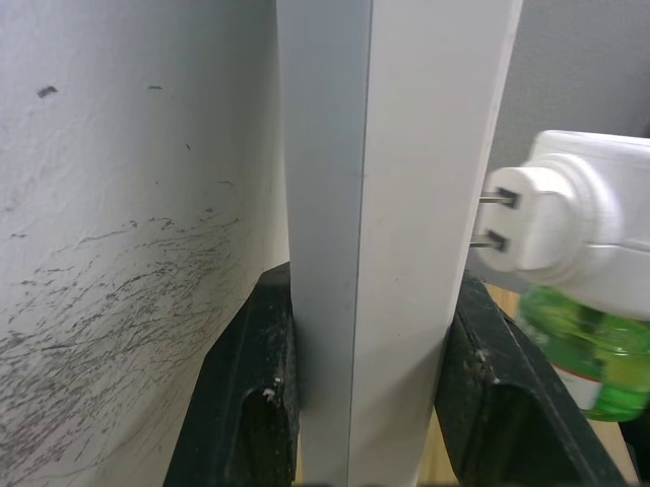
From this vantage point, how far off is point (289, 407) (centimeters)?

6.5 cm

depth of point (442, 373)
Give it in centimeters.

7.3 cm

Next: point (256, 353) or point (567, 185), which is closer to the camera?

point (256, 353)

How far into the scene is point (239, 196), counting from the camera (centimeters)?

9.9 cm

In this picture, how far from the camera is point (606, 195) (centimeters)?

8.6 cm

